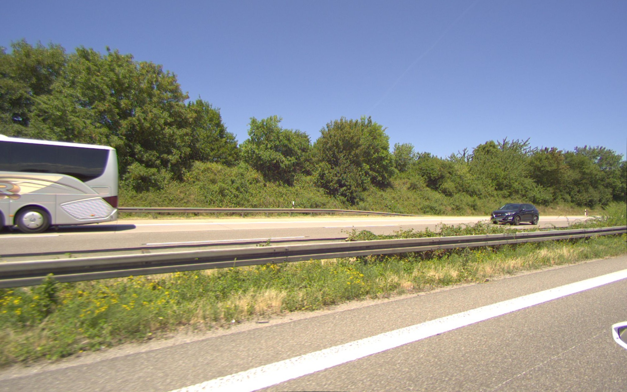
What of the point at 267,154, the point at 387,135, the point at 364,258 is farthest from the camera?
the point at 387,135

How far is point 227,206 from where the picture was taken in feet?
76.5

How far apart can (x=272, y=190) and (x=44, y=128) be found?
56.0 feet

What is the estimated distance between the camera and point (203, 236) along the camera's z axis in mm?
12443

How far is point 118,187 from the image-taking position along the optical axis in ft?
45.2

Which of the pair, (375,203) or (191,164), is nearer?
(191,164)

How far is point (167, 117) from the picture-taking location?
86.3 ft

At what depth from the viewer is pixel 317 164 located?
114ft

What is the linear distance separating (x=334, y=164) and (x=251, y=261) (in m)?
30.2

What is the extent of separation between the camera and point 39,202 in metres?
12.4

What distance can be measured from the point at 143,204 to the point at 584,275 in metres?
15.3

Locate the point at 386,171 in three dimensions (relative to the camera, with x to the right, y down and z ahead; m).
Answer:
(8.64, -3.17, 39.35)

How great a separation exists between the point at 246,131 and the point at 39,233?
22.0m

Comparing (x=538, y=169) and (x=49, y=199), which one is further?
(x=538, y=169)

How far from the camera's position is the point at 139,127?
1024 inches

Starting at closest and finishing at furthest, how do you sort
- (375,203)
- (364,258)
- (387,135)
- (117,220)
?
(364,258), (117,220), (375,203), (387,135)

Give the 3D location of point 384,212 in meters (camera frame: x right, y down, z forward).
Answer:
(6.73, 1.29, 31.49)

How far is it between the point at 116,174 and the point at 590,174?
84.6m

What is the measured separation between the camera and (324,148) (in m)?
34.1

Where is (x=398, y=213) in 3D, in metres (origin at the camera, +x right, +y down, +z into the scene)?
(8.13, 1.46, 31.79)

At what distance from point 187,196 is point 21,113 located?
1326cm

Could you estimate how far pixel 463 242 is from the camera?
8.10 m

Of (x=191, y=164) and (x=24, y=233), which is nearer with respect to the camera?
(x=24, y=233)
